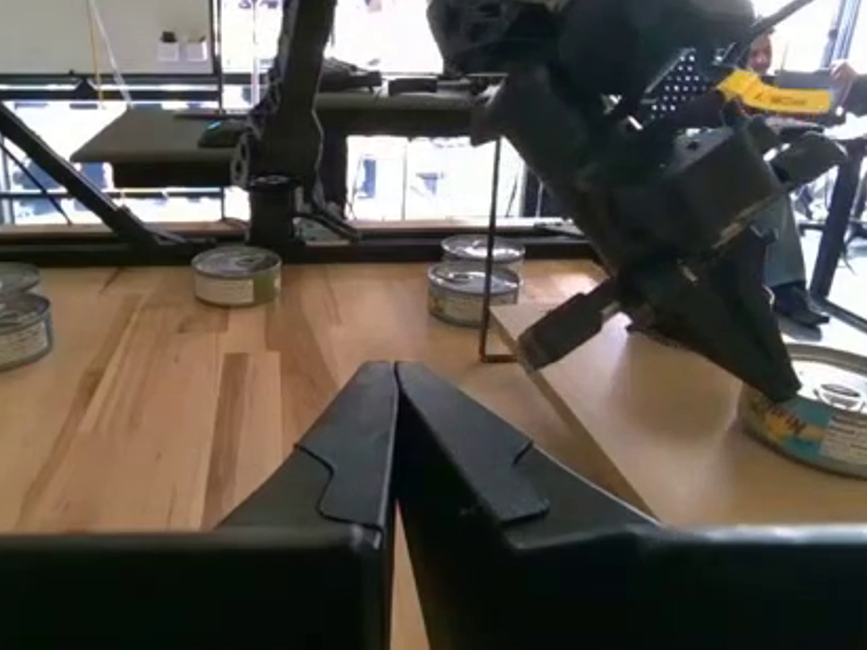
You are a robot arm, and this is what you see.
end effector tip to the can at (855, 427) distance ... 32.6 centimeters.
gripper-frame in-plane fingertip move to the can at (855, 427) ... 23.7 centimeters right, 12.8 centimeters down.
